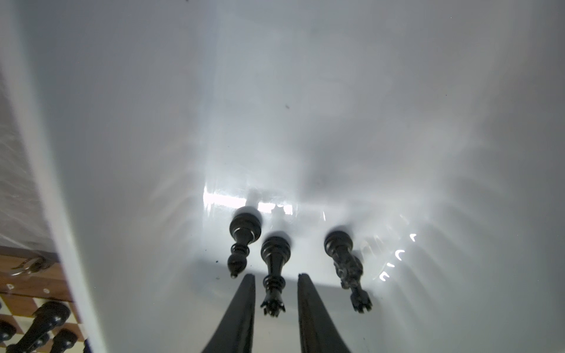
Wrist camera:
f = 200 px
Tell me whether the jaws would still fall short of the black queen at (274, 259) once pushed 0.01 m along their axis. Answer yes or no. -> Yes.
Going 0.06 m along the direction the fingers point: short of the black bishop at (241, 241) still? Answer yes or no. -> No.
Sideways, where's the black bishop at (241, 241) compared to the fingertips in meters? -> left by 0.019
